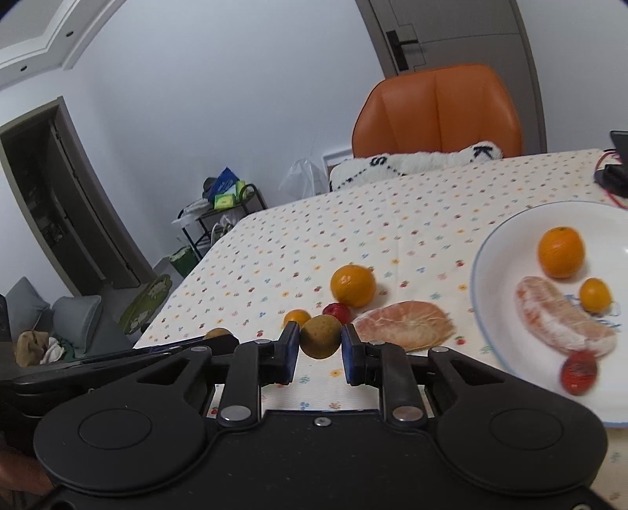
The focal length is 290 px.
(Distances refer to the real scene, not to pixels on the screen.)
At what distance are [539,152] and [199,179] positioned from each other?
227.6 centimetres

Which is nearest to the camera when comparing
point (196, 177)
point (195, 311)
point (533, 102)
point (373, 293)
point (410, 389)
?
point (410, 389)

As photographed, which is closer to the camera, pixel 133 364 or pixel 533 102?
pixel 133 364

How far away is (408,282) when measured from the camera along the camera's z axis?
25.2 cm

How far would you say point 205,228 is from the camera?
2.156 metres

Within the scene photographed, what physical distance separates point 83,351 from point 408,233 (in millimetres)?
1544

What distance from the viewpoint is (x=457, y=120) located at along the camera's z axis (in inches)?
24.61

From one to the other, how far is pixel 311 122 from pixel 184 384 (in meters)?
1.718

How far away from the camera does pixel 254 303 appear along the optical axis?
31.1 centimetres

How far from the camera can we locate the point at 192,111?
64.68 inches

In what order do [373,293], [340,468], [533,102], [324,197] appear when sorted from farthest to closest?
[533,102], [324,197], [373,293], [340,468]

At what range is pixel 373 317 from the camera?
0.206 meters

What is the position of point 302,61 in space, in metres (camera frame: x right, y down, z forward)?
(-0.116, -1.097, 1.359)

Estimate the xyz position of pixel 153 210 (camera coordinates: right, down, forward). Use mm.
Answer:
(-1479, -423, 2229)

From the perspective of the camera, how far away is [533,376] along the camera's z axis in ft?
0.390

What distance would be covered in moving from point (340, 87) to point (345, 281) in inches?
60.01

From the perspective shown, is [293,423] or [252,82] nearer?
[293,423]

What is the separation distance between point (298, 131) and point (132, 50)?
1.489m

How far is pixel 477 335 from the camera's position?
0.181m

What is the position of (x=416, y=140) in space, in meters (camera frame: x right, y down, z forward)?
(0.253, -0.324, 0.724)

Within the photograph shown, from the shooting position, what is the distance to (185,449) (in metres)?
0.042

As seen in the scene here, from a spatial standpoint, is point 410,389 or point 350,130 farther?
point 350,130

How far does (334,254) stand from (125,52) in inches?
94.15
